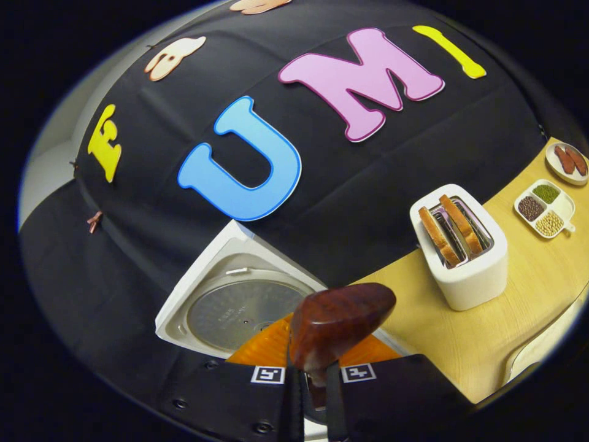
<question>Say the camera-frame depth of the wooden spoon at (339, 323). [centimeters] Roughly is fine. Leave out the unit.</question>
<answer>6</answer>
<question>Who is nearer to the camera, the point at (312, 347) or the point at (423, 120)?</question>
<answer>point at (312, 347)</answer>
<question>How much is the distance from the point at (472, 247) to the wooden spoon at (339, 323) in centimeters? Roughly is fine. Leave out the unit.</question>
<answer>26</answer>
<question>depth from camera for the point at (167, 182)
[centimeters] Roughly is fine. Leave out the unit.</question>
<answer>45</answer>
